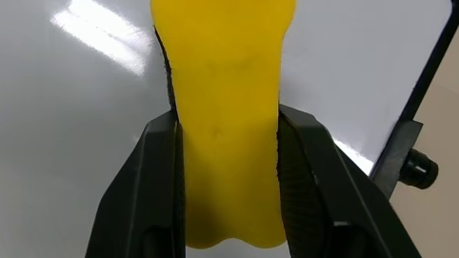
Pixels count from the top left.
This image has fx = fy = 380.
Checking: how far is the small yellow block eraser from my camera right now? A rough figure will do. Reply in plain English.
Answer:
Maybe 0.09 m.
